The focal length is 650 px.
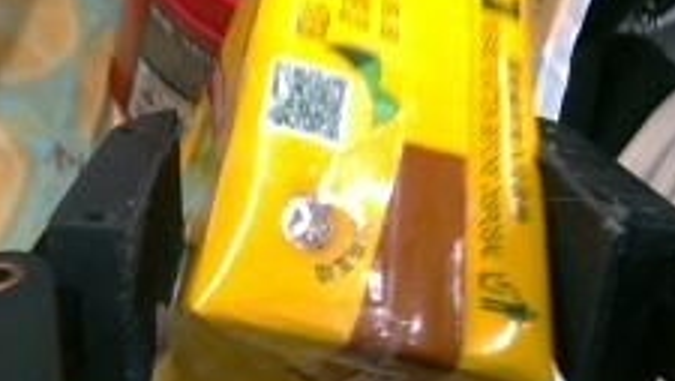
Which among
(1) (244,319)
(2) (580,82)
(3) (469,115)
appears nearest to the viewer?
(1) (244,319)

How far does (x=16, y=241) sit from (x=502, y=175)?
0.13m

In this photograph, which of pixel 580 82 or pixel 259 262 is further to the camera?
pixel 580 82

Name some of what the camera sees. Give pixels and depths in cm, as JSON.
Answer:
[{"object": "yellow carton", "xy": [370, 166], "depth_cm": 7.8}]

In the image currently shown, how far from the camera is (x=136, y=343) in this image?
0.07 meters

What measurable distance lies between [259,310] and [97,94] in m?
0.13

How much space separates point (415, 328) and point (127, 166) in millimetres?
40

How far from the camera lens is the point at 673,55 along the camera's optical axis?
14.76 inches

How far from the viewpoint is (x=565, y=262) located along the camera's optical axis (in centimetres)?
7.8

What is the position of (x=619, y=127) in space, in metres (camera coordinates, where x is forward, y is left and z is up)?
(0.322, -0.132, 0.030)

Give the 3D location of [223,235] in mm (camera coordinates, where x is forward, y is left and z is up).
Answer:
(66, 12, -5)

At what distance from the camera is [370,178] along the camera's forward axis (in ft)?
0.26

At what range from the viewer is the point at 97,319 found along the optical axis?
2.77 inches

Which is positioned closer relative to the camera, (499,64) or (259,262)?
(259,262)

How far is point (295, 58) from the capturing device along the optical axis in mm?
80

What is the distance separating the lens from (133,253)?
0.07 m

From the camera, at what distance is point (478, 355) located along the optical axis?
0.246ft
